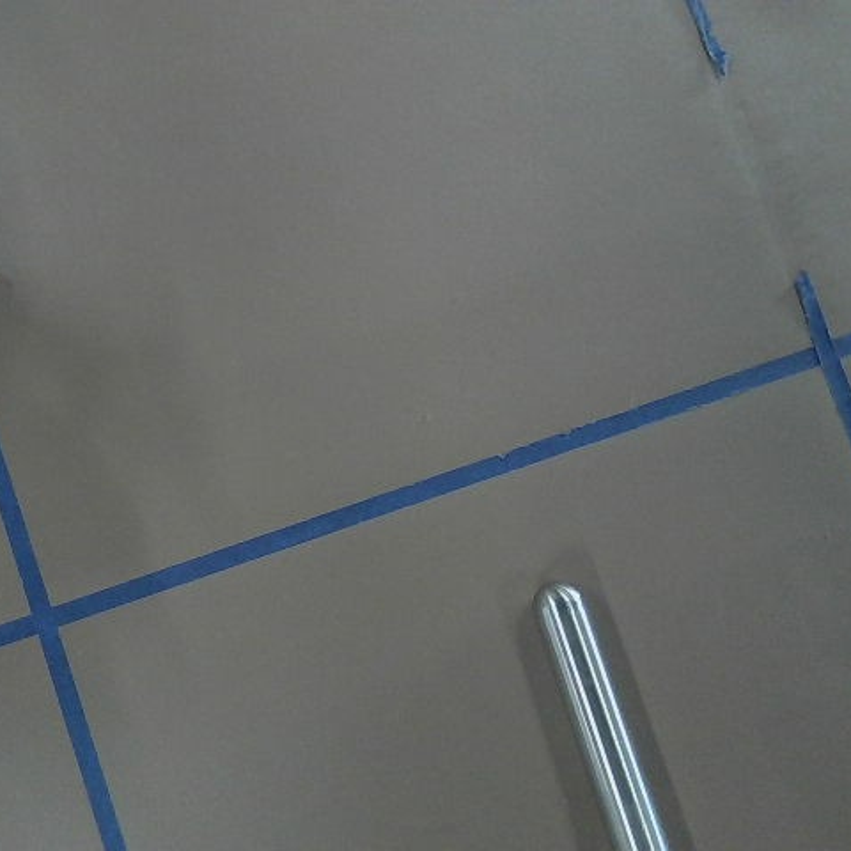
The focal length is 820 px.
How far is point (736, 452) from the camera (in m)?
0.397
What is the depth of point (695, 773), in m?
0.387
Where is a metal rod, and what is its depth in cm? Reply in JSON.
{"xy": [598, 718], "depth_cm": 37.4}
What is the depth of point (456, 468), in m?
0.398
